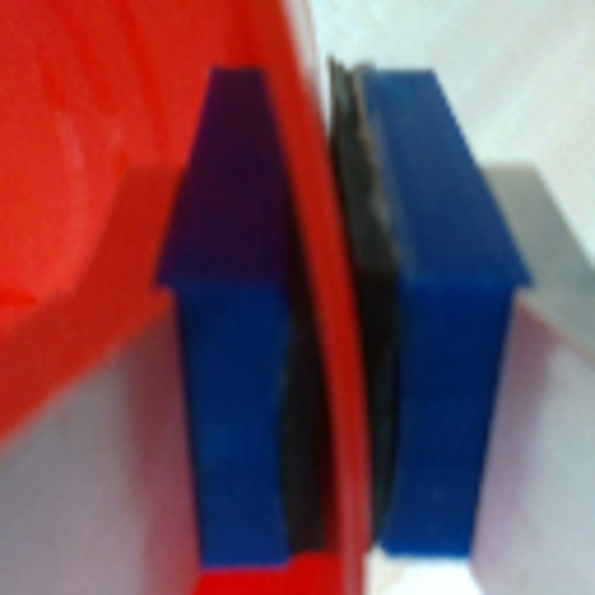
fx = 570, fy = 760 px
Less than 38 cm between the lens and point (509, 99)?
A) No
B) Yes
B
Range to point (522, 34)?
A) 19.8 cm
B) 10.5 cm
A
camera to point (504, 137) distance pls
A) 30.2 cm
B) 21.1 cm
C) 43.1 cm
B
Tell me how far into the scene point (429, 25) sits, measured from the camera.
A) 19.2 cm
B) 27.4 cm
A
